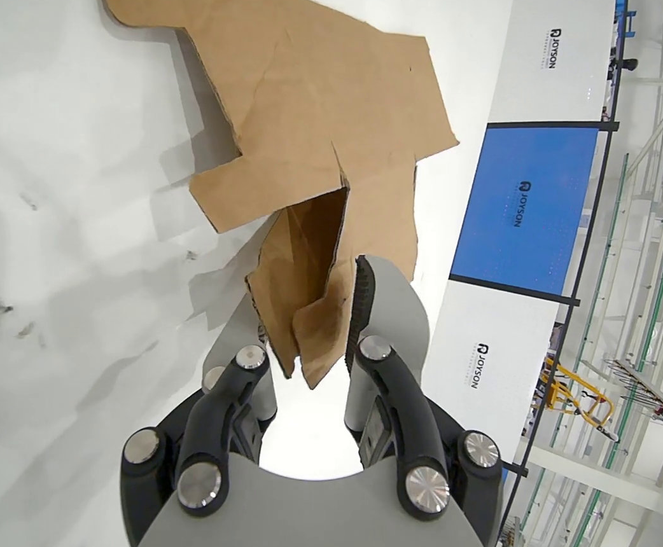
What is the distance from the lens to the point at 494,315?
267.0cm

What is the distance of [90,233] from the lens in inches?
3.43

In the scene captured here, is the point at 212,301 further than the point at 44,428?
Yes

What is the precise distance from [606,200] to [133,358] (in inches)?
212.46

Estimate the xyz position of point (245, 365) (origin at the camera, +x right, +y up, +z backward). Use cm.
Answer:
(-2.6, -2.7, -8.7)

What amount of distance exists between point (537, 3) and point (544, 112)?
1.14 meters

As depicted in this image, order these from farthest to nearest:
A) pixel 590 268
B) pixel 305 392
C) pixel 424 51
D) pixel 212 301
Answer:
pixel 590 268, pixel 424 51, pixel 305 392, pixel 212 301

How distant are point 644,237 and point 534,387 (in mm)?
2989

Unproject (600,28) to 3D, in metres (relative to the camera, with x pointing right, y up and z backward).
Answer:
(2.294, 2.087, -2.435)

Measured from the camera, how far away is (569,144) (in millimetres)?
2499

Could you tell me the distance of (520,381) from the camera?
8.190ft

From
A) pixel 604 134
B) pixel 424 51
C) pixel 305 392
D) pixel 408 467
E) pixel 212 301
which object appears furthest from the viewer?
pixel 604 134

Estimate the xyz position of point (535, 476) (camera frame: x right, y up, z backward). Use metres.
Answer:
(2.351, -2.383, -3.383)

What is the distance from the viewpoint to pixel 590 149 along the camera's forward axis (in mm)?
2412

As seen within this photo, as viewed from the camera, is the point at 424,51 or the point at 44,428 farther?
the point at 424,51

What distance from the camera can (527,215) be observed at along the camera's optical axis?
2.62 m

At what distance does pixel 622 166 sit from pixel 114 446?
18.192 feet

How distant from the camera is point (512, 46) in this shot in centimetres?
283.0

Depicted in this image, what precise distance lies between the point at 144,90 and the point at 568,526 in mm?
4962

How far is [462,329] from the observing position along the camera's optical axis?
110.27 inches

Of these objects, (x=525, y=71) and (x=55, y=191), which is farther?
(x=525, y=71)

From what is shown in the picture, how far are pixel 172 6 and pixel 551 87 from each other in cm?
355.0

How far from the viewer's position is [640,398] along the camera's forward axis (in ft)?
9.87
